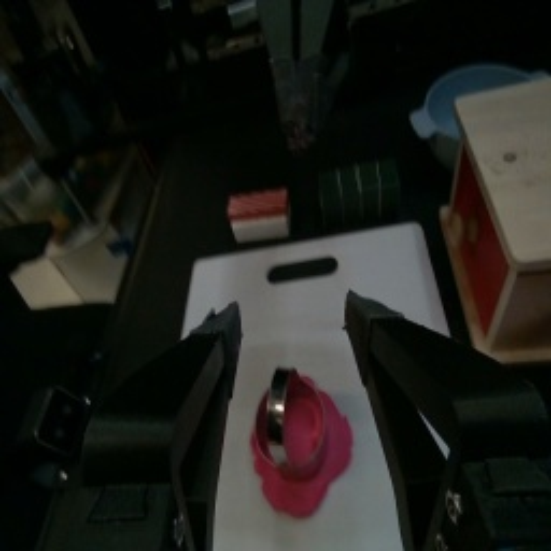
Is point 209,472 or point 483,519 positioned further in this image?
point 209,472

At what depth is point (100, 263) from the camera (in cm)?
120.3

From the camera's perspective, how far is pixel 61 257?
3.832 feet

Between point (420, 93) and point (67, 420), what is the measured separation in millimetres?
544

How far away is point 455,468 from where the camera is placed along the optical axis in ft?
0.239

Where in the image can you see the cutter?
[289,410]

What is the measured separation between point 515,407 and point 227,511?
256mm

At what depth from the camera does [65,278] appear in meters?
1.233

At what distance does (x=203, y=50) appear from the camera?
65.2 centimetres

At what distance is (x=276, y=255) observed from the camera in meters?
0.400

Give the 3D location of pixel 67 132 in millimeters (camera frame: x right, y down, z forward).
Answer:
(-395, -204, 635)

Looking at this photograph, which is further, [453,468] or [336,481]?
[336,481]

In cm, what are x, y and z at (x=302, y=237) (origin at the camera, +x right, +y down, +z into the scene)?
(3.3, -3.4, 40.5)

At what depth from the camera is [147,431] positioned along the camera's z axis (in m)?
0.071

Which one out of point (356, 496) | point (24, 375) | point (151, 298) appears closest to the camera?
point (356, 496)

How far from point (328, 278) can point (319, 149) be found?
18.1cm

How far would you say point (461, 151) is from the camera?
11.77 inches

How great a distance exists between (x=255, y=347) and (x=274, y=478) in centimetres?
10.0
